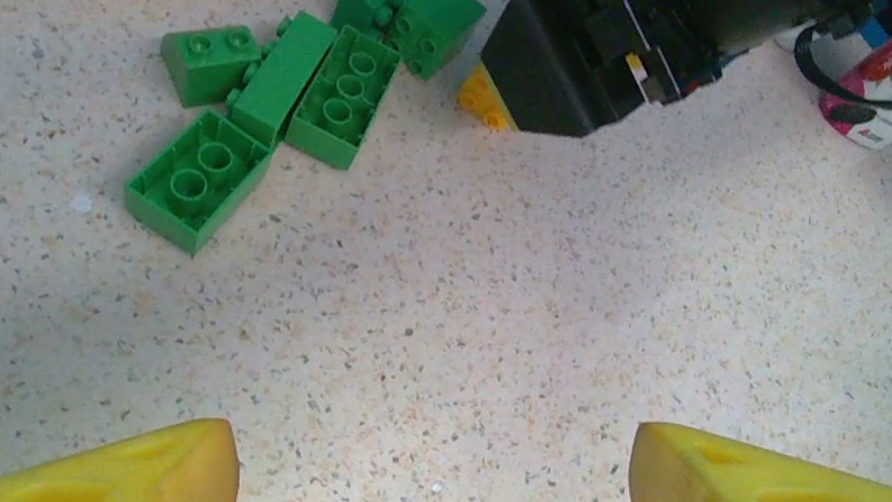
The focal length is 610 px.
Does the left side of the frame lie nearer to the green brick at column 202, row 177 than the right side does? Yes
Which side of the green brick at column 202, row 177 do I nudge, right or left, so it ends up closer to the middle of the image? Left
